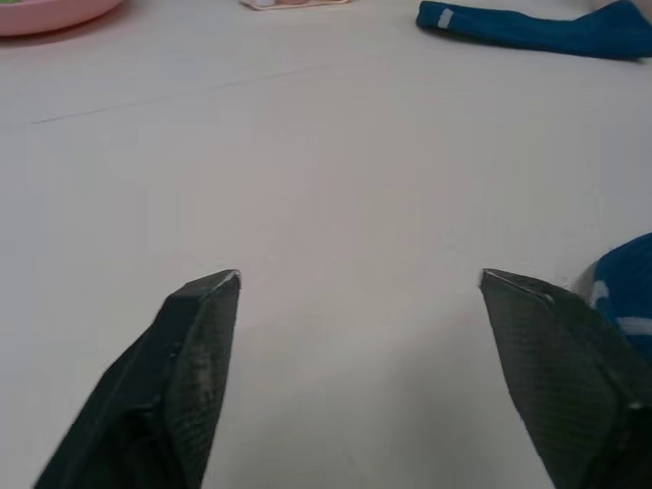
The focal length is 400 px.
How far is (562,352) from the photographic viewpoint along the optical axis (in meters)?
0.066

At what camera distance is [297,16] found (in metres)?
0.385

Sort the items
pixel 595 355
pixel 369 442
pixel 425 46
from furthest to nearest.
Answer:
1. pixel 425 46
2. pixel 369 442
3. pixel 595 355

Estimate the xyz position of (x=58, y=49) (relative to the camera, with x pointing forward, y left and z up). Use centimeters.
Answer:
(30.9, 20.5, 15.1)

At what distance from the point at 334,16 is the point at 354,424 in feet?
1.270

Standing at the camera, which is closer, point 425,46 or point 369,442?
point 369,442

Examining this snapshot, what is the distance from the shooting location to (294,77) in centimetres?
28.1

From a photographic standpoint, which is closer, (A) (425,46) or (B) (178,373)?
(B) (178,373)

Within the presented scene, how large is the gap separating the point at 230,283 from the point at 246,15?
0.376 meters

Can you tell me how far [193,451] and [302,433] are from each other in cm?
4.7

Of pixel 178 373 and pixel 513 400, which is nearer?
pixel 178 373

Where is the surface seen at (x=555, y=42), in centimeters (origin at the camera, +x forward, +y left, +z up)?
(33.6, -19.9, 17.2)

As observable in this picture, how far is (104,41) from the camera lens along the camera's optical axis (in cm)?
32.4

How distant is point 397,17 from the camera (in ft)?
1.270

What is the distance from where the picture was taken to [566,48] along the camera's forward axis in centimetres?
33.3

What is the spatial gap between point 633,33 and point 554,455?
40.1cm

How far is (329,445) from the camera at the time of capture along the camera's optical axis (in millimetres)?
105

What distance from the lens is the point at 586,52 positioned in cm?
33.3

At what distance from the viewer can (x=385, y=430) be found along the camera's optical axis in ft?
0.352

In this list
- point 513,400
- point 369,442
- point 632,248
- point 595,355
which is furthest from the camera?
point 632,248

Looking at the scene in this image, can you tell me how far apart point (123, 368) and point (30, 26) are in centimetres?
34.2

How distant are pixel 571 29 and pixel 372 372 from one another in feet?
1.260

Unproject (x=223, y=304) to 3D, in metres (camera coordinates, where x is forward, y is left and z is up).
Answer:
(0.083, 0.021, -0.013)
